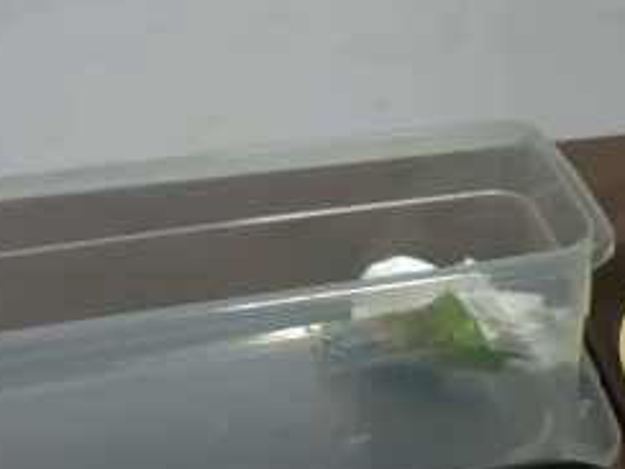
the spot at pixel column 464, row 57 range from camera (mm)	572
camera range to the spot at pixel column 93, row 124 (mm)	605
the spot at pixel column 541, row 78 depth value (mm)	574
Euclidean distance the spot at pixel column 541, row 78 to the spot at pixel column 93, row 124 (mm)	302
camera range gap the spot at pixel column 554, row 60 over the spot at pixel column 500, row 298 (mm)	294
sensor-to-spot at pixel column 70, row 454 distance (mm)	300
